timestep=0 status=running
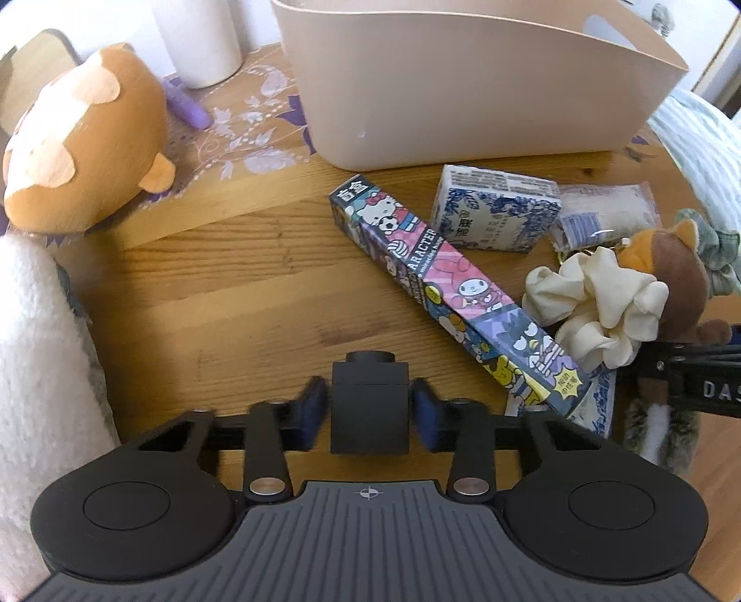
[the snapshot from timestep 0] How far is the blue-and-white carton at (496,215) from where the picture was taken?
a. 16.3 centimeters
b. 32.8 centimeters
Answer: a.
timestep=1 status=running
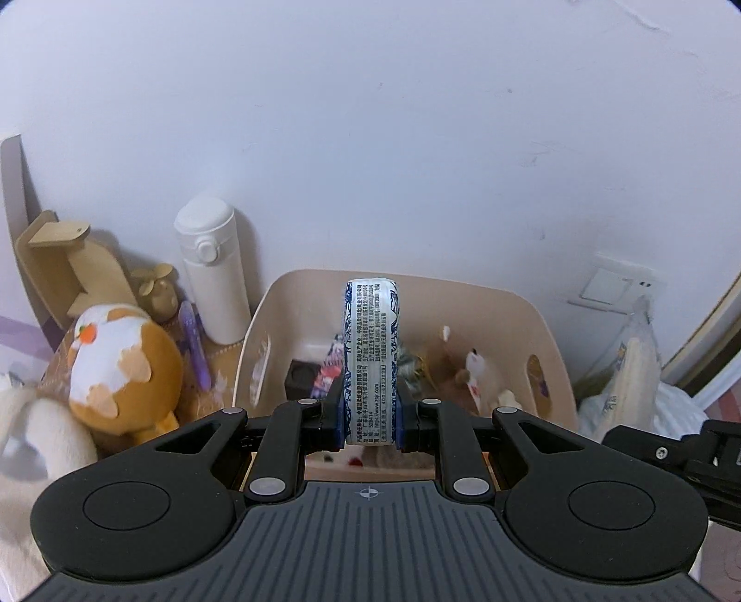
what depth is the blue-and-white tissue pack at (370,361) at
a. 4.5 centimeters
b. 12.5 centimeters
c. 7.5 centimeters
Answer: b.
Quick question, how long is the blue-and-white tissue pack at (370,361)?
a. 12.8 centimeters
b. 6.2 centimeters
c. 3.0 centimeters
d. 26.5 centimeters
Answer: b.
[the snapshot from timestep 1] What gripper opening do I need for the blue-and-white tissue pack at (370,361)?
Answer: 2.0 centimeters
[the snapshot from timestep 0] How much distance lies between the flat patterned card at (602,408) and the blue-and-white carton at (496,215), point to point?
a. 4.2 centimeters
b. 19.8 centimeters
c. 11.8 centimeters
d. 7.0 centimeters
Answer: c.
